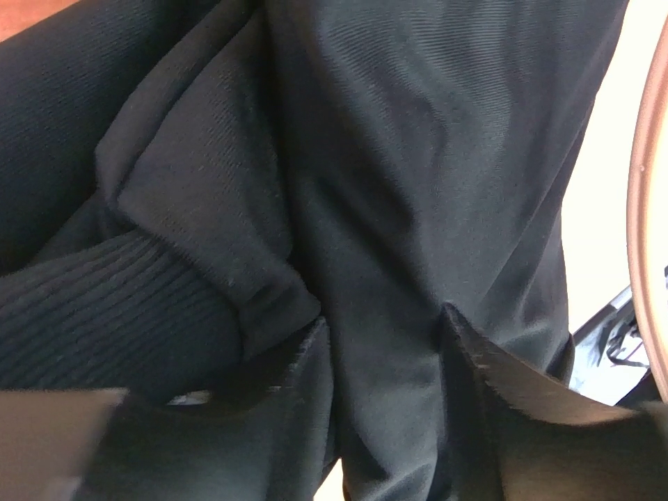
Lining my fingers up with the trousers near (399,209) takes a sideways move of 3mm to the right.
